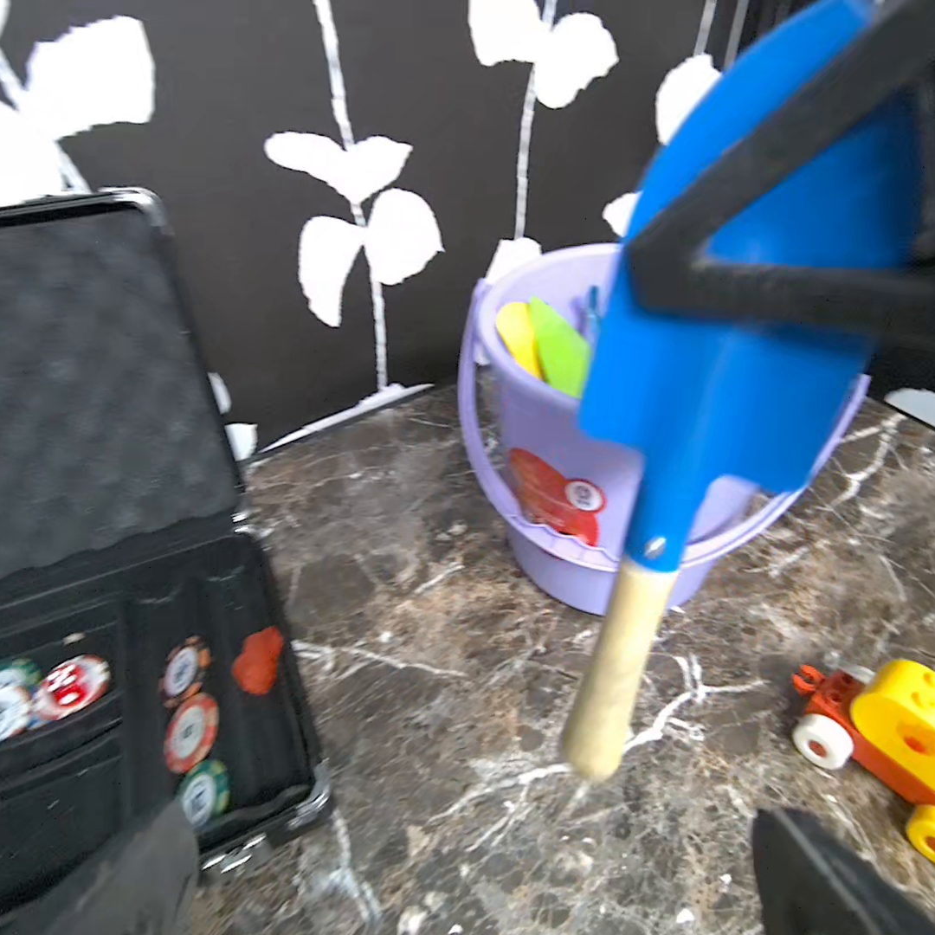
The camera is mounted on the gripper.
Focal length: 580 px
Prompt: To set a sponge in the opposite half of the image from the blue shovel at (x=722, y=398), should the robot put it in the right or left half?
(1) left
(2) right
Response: (1)

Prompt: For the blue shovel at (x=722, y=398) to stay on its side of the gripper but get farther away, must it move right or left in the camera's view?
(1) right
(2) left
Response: (1)

